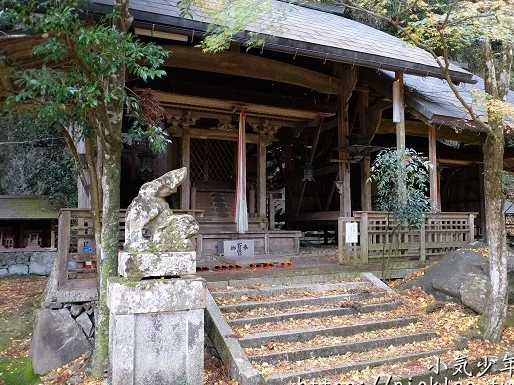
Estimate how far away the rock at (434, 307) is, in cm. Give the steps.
Endpoints: (426, 313), (443, 302)
True size ~ 33.5 cm
Size in the image = sqrt((443 - 426)**2 + (313 - 302)**2) = 20 px
Focal length ~ 420 px
Distance from the camera = focal length * true size / size in the image = 420 * 33.5 / 20 = 703.5 cm
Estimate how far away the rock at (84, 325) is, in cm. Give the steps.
Endpoints: (78, 315), (92, 335)
True size ~ 35.5 cm
Size in the image = sqrt((92 - 78)**2 + (335 - 315)**2) = 24 px
Distance from the camera = focal length * true size / size in the image = 420 * 35.5 / 24 = 621.2 cm
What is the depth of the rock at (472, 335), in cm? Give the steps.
Endpoints: (460, 335), (480, 332)
True size ~ 30.4 cm
Size in the image = sqrt((480 - 460)**2 + (335 - 332)**2) = 20 px
Distance from the camera = focal length * true size / size in the image = 420 * 30.4 / 20 = 638.4 cm
